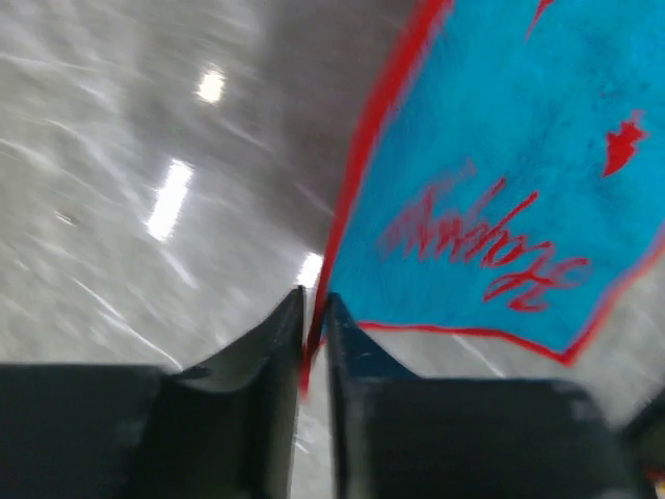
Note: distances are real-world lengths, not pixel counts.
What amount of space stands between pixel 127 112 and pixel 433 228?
0.16 meters

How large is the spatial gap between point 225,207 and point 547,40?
0.556ft

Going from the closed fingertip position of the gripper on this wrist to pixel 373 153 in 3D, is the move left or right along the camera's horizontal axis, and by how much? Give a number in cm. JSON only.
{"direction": "right", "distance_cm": 2.7}

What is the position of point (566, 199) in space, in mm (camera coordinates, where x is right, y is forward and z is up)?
(130, 223, 29)

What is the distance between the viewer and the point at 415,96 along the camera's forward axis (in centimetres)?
19.0

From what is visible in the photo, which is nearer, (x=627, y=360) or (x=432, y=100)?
(x=432, y=100)

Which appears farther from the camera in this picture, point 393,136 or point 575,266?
point 575,266

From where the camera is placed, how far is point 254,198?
200mm

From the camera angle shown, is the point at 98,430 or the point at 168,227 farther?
the point at 168,227

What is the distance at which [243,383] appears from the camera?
0.221 feet

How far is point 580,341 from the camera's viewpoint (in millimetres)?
284

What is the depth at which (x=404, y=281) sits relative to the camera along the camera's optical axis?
0.765 feet

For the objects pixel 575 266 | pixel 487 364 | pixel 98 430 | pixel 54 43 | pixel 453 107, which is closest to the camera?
pixel 98 430

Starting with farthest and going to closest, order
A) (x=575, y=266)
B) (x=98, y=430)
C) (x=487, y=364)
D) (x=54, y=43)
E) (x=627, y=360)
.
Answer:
(x=627, y=360) > (x=487, y=364) > (x=575, y=266) > (x=54, y=43) > (x=98, y=430)

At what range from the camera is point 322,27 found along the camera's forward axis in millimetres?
174

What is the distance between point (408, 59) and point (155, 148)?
12.2 centimetres

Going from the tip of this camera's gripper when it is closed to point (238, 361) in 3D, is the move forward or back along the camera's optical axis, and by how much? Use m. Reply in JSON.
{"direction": "back", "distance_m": 0.066}

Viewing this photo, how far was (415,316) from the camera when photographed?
24.7 centimetres

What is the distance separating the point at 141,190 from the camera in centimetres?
18.9

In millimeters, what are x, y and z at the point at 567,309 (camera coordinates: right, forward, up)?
(156, 266, -38)

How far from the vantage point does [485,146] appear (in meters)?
0.20

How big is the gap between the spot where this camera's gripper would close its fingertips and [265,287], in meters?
0.08

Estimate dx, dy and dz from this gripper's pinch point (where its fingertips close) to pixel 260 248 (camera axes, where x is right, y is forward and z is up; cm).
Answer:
(-3.1, 6.3, 1.9)

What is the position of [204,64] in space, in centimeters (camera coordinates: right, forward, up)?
(-5.4, 17.2, 8.0)

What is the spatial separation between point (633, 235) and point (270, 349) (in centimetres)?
25.0

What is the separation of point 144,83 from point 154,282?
96mm
